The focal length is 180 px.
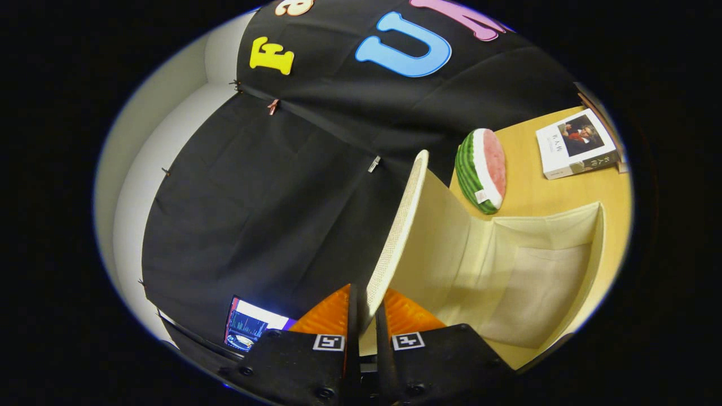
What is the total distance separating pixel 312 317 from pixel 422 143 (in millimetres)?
920

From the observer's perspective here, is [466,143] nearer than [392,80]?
Yes

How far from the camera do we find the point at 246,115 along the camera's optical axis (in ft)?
2.65

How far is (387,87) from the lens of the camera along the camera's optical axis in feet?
2.02

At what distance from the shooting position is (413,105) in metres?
0.66

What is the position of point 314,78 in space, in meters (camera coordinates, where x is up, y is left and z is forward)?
(0.758, 0.262, 0.669)

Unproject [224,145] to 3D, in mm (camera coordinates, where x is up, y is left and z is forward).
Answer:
(425, 805, 756)

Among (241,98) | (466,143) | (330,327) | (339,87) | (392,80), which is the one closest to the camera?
(330,327)

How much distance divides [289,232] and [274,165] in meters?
0.40

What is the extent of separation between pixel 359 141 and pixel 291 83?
0.58 meters

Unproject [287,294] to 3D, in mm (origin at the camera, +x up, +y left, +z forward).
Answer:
(-481, 395, 773)

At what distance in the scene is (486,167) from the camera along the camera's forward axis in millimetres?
403

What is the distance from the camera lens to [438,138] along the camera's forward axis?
0.76 m

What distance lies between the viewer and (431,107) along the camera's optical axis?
0.63m

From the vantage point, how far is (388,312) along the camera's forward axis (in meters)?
0.10

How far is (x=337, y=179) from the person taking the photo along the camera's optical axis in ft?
3.07

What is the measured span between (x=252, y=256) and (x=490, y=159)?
1041mm

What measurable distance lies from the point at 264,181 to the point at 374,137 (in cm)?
63.2

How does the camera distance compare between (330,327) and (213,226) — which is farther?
(213,226)

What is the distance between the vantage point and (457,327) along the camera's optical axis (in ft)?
0.21

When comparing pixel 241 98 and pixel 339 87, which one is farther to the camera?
pixel 241 98

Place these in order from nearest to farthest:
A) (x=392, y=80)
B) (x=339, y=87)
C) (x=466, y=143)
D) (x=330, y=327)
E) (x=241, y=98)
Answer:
(x=330, y=327) < (x=466, y=143) < (x=392, y=80) < (x=339, y=87) < (x=241, y=98)

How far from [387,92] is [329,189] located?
60.7 centimetres
